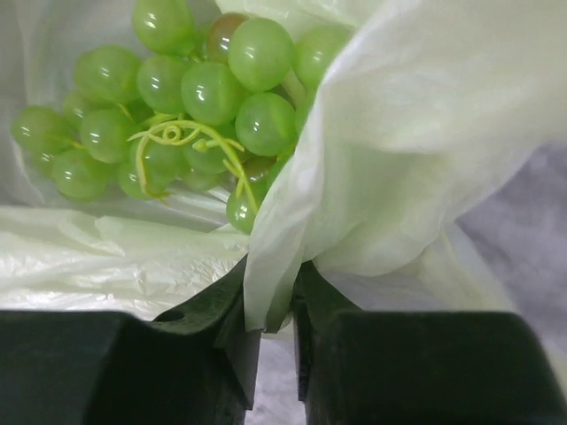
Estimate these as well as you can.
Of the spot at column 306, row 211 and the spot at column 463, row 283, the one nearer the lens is the spot at column 306, row 211.
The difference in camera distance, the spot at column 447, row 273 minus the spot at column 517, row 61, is 4.0 centimetres.
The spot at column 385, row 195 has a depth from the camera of 11.8 centimetres.
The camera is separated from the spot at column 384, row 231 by 12.2 centimetres.
